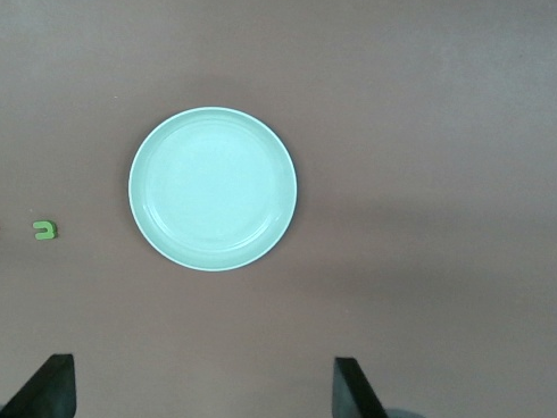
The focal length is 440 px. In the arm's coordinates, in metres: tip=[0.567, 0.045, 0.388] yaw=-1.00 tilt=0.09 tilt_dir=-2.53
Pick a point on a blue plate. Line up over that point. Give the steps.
Blue plate: at (213, 183)
Going straight down, the gripper lands at: (223, 190)
Offset right in the picture ≈ -0.013 m
Offset up in the picture ≈ 0.009 m
Picture right, in the arm's axes = (cos(yaw), sin(yaw)) = (cos(-1.00), sin(-1.00)) = (0.540, -0.841)
Picture up, in the arm's axes = (-sin(yaw), cos(yaw)) = (0.841, 0.540)
Move = offset right × picture right + offset up × picture up = -0.013 × (0.540, -0.841) + 0.009 × (0.841, 0.540) = (0.001, 0.016) m
Target = tip + move = (0.567, 0.045) + (0.001, 0.016) = (0.568, 0.061) m
Length of the move = √(0.001² + 0.016²) = 0.016 m
Lined up already (within 0.02 m)? 0.016 < 0.02, so yes
